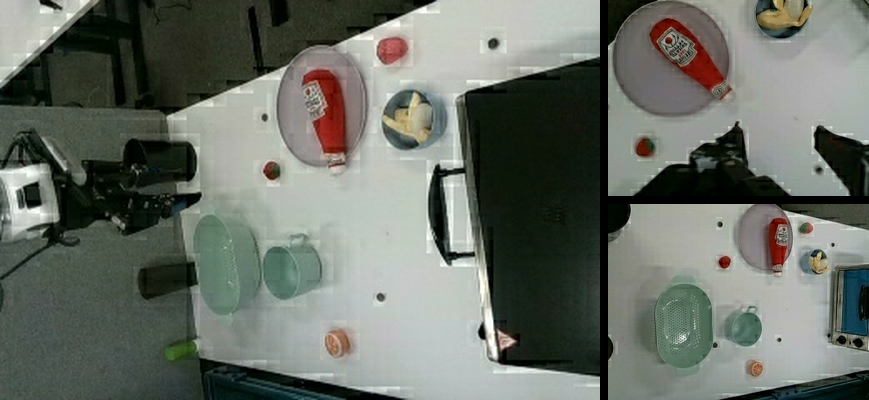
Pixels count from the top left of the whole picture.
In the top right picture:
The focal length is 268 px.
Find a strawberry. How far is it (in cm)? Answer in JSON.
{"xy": [645, 146], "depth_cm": 57.9}
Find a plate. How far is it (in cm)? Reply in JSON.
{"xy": [640, 80], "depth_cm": 57.3}
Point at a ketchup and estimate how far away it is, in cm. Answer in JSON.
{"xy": [690, 59], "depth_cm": 53.7}
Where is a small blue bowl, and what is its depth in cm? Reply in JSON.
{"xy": [784, 33], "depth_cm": 58.2}
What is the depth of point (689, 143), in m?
0.590
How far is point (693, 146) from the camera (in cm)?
58.7
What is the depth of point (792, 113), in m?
0.592
